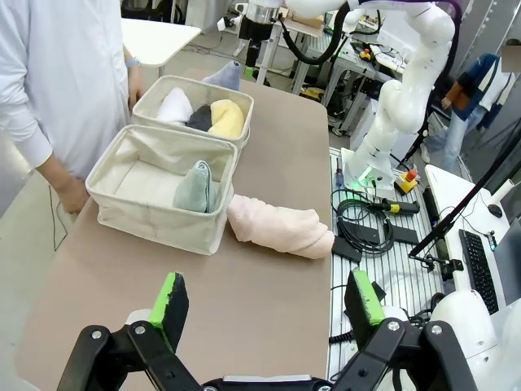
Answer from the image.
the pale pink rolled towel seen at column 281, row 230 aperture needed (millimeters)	96
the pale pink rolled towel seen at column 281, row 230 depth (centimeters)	60
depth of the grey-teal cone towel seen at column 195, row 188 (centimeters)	50
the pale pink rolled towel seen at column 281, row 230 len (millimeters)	235
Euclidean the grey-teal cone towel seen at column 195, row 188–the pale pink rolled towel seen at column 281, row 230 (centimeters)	20
